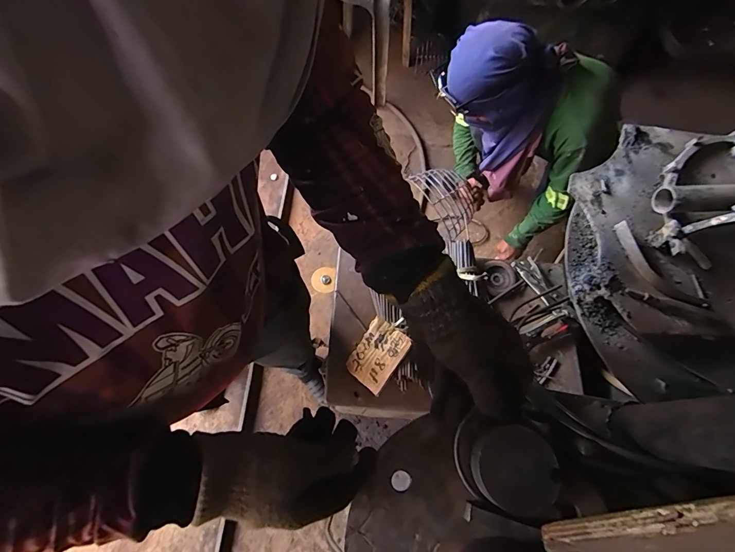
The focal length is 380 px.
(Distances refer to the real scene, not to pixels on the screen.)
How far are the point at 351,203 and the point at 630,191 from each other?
420 mm

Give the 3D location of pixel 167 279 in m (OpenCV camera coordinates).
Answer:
(-0.126, 0.002, 0.237)

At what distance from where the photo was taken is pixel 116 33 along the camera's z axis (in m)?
0.130

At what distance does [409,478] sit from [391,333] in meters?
0.344

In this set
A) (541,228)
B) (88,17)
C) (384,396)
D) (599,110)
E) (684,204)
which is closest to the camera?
(88,17)

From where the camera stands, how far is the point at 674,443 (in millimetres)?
293

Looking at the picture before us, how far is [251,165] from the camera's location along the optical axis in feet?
0.828

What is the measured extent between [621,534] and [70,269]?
14.04 inches

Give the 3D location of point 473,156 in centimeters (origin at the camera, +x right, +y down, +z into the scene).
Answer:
(36.4, -40.9, 129.0)

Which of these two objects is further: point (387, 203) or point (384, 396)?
point (384, 396)

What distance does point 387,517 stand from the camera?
0.348 m

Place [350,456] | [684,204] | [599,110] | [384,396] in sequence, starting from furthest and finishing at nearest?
[599,110]
[384,396]
[684,204]
[350,456]

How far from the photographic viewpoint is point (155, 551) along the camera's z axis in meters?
1.064

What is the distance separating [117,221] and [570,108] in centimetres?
104.0

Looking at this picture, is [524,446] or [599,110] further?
[599,110]

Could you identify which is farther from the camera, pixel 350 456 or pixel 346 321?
pixel 346 321

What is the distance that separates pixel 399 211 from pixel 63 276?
0.237 meters

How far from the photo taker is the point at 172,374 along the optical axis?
0.901ft

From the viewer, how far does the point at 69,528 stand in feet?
0.789

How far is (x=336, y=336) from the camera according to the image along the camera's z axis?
747mm

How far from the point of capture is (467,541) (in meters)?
0.333

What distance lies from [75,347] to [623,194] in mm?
616

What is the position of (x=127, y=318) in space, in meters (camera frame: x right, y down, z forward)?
(-0.150, 0.027, 0.235)
